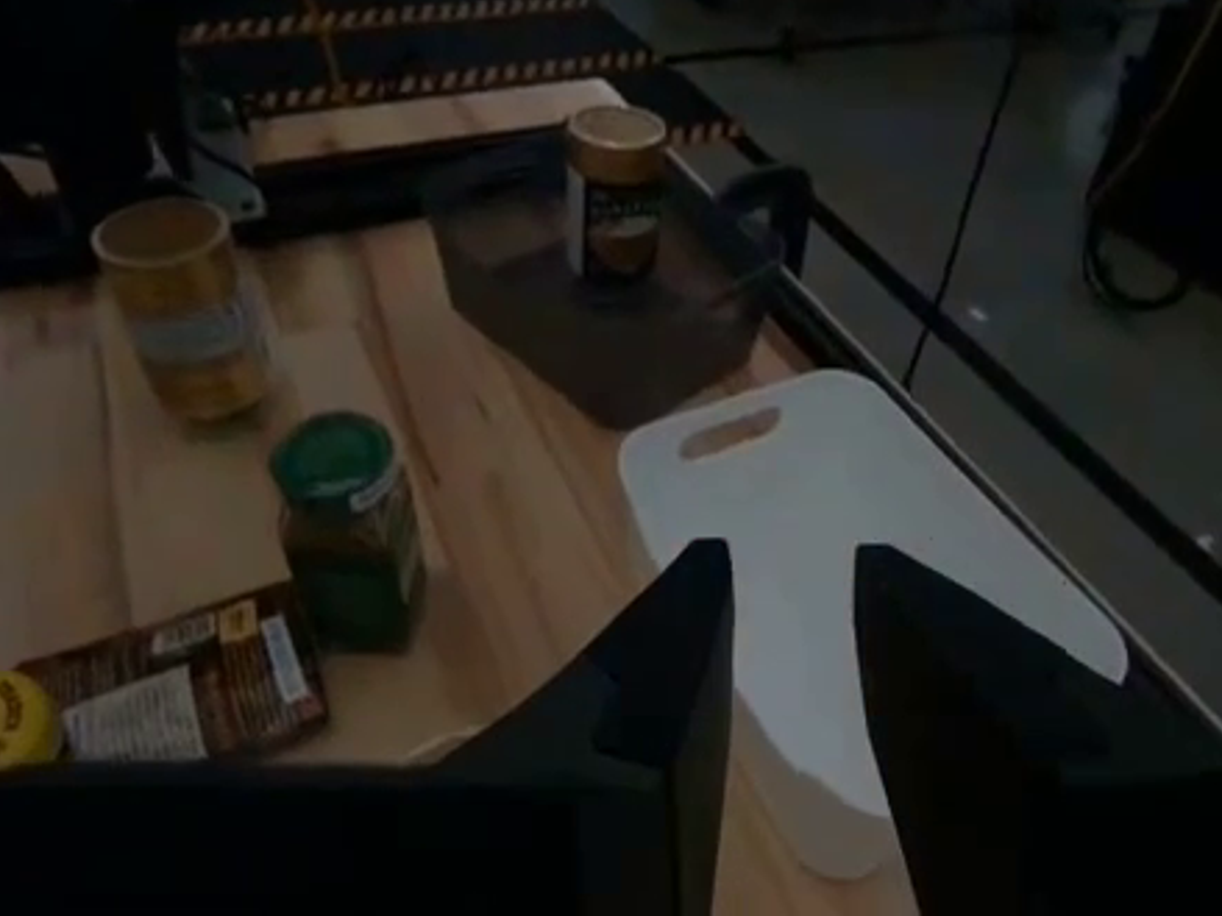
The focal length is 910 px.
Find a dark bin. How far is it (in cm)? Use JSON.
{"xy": [652, 318], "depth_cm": 46.5}
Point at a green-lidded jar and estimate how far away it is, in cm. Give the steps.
Position in the image: (349, 527)
Opposite edges: (282, 545), (416, 521)
Size in pixels = √((416 - 282)² + (545 - 521)²) = 136 px
Physical size ≈ 5.0 cm
Distance = focal length · physical size / size in pixels = 910 · 5.0 / 136 = 33.5 cm
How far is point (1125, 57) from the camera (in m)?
3.435
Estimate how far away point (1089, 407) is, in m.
1.913
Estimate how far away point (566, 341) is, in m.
0.495
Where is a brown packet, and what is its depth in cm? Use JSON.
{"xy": [171, 694], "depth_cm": 35.8}
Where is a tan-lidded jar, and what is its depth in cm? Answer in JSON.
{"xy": [619, 187], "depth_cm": 53.5}
